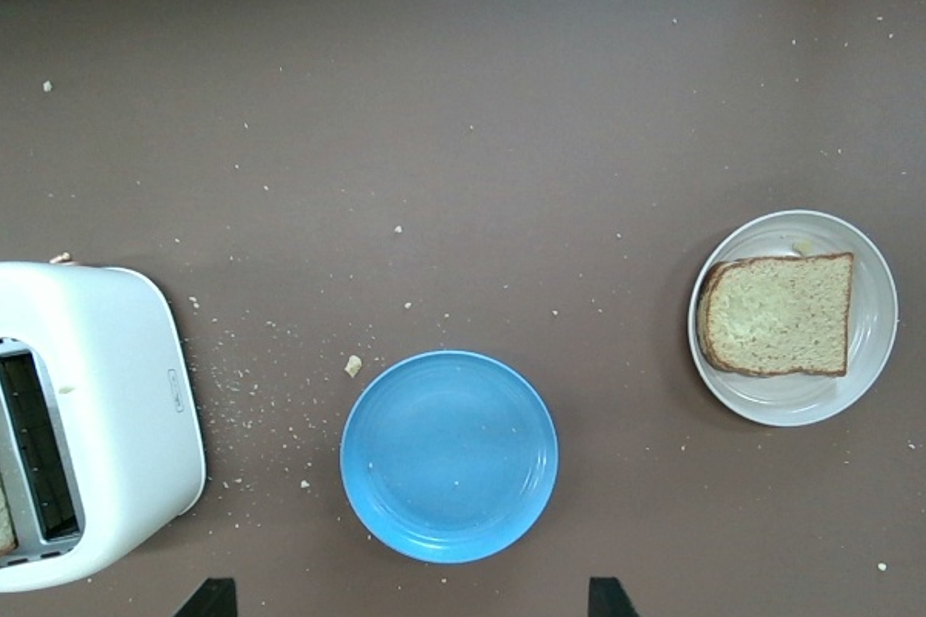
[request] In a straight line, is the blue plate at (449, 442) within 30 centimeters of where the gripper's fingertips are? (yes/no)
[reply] no
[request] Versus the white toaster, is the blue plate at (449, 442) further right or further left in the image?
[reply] right
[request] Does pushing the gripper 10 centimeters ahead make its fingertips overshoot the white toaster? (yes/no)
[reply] no
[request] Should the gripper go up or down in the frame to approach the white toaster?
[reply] up
